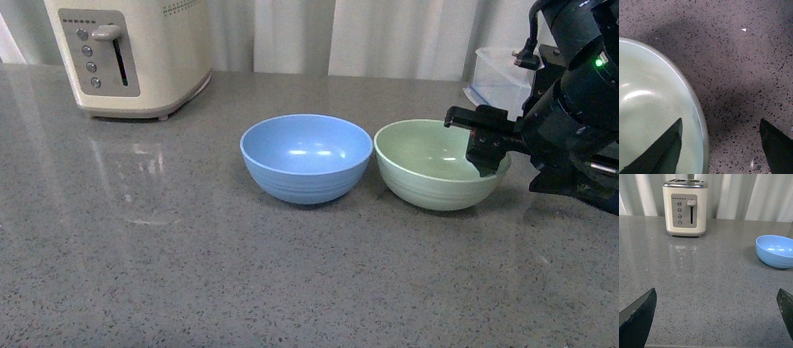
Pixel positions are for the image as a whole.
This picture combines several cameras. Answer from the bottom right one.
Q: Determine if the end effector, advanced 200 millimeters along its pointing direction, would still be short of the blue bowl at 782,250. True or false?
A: True.
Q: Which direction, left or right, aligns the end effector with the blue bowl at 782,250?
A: Right.
